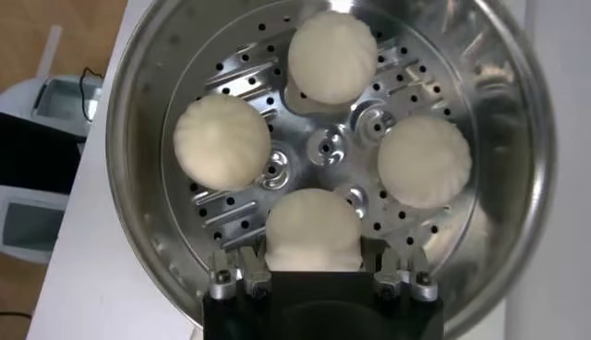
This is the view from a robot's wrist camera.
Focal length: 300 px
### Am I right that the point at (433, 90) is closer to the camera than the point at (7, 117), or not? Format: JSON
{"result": true}

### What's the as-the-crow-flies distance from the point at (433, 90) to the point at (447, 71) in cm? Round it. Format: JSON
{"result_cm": 2}

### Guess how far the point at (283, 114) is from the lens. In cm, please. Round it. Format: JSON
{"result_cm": 27}

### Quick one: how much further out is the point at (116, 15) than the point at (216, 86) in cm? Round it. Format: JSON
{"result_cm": 92}

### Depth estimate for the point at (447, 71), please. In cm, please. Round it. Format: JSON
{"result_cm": 28}

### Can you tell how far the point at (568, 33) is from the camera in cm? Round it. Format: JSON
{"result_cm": 43}

